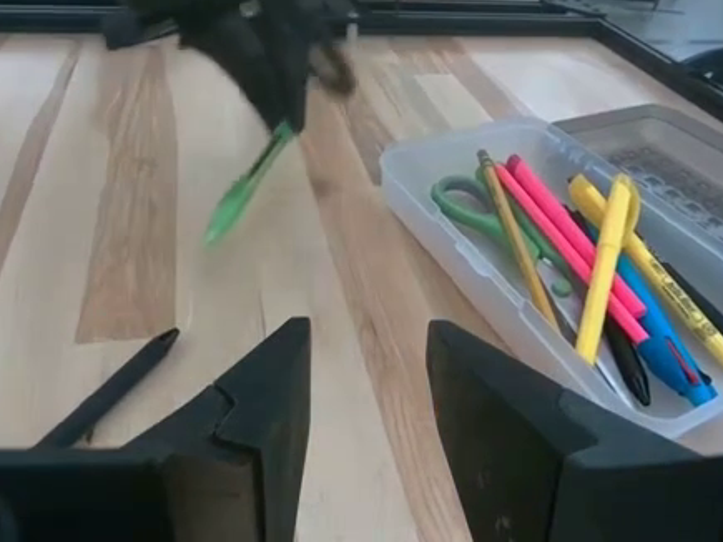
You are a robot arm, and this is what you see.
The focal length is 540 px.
How much do the fingers need to go left or right to get in line with the yellow highlighter at <587, 198>? Answer: For the yellow highlighter at <587, 198>: 14.9 cm right.
How far must you still advance to be level with the yellow highlighter at <587, 198>? Answer: Something like 21.8 cm.
aim check on the pen at <521, 170>, tolerance 5 cm
Answer yes or no. Answer: No
State the lateral offset of the yellow pencil at <524, 258> with respect to the gripper tips. Answer: 10.0 cm right to line up with the yellow pencil at <524, 258>.
